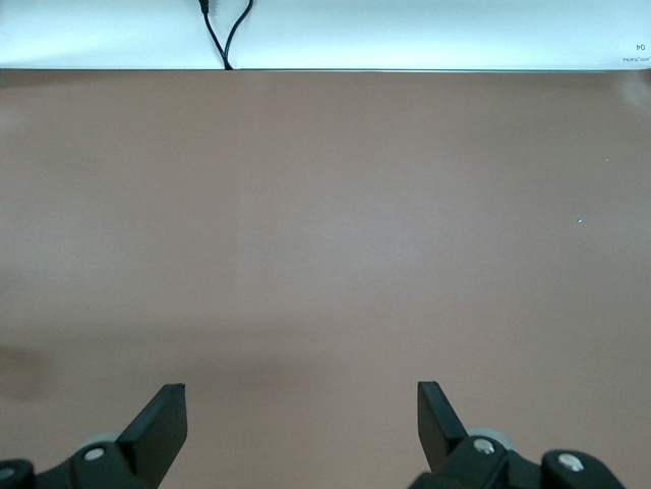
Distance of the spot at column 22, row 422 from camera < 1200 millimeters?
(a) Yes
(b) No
a

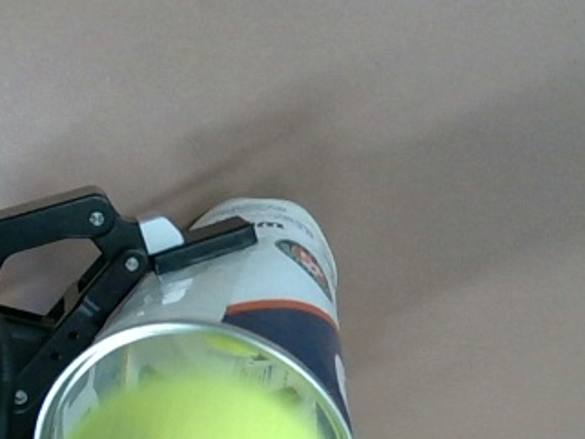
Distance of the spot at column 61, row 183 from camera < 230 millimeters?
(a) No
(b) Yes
a

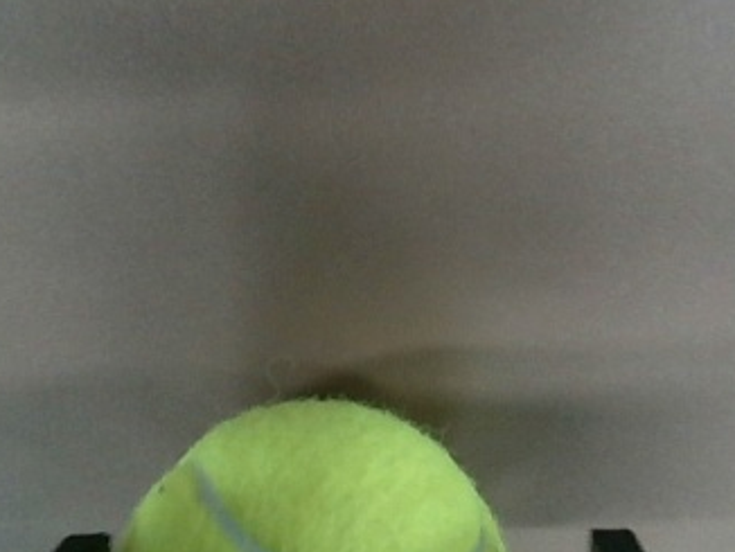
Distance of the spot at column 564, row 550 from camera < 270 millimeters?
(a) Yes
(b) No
a

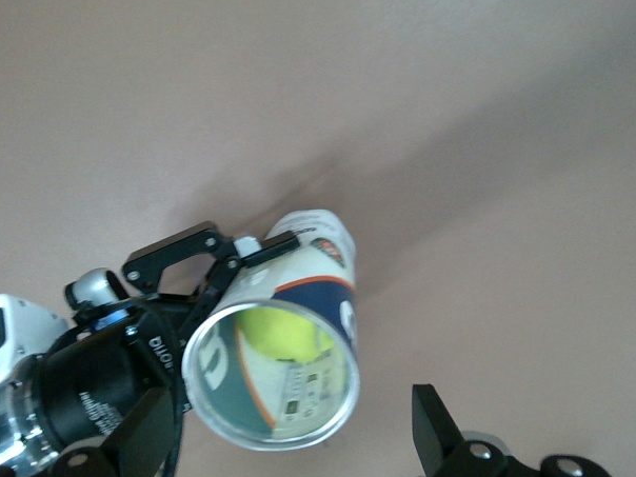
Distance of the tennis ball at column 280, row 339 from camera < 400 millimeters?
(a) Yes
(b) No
a

